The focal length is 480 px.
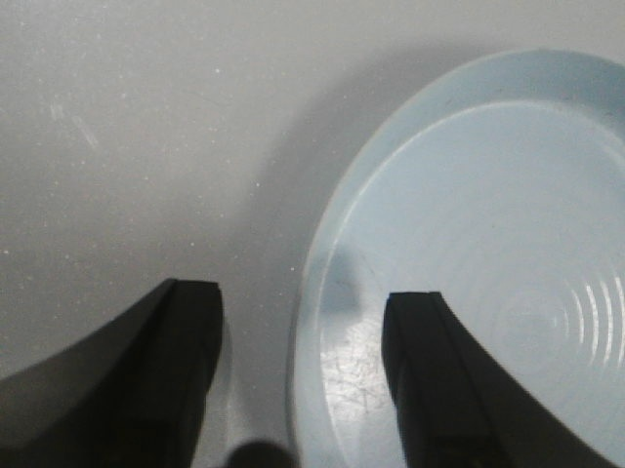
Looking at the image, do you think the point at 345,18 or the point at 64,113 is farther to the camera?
the point at 345,18

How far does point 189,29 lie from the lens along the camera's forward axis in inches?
5.47

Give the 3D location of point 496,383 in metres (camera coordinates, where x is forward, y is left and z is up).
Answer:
(0.081, -0.031, -0.029)

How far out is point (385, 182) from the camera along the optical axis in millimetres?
155

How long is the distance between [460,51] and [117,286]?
0.435 ft

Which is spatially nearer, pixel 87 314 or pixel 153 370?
pixel 153 370

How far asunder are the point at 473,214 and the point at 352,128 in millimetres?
53

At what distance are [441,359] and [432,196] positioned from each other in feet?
0.267

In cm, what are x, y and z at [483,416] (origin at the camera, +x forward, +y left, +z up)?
(7.5, -2.6, -3.2)

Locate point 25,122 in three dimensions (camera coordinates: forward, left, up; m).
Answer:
(0.126, 0.075, 0.023)

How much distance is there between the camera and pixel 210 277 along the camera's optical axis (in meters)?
0.139

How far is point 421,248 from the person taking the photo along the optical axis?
15.9 cm

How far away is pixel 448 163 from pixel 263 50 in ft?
0.234

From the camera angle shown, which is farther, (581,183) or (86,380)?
(581,183)

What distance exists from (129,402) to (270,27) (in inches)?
4.41

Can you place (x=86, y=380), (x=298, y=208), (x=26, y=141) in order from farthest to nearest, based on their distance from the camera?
(x=298, y=208) > (x=26, y=141) > (x=86, y=380)

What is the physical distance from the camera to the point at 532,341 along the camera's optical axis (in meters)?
0.172

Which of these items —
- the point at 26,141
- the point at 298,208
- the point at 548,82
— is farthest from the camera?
the point at 548,82

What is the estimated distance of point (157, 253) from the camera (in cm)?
13.5

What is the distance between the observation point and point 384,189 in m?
0.155

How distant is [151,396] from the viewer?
7.8cm

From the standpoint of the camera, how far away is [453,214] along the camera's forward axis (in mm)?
163
